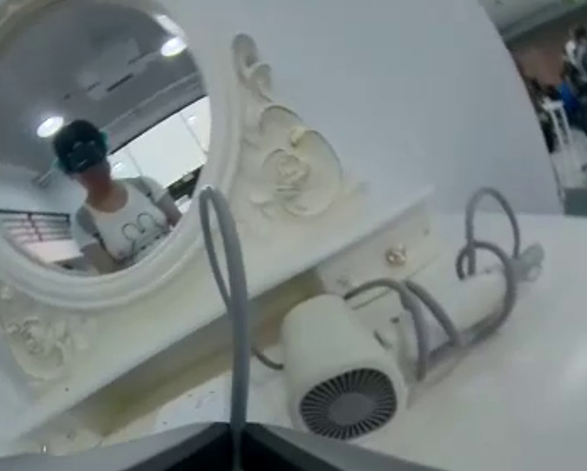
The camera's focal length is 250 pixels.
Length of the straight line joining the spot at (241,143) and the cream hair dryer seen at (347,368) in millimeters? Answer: 335 mm.
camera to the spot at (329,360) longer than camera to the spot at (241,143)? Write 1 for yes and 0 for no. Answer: 0
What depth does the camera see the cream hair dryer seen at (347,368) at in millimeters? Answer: 123 mm.
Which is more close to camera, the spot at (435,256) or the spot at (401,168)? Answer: The spot at (435,256).
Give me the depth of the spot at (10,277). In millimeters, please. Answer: 260 mm.
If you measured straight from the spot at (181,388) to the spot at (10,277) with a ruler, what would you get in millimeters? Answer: 348 mm.
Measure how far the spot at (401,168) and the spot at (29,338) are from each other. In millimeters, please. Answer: 707 mm.
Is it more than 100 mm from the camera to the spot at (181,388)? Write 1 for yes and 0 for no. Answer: 1
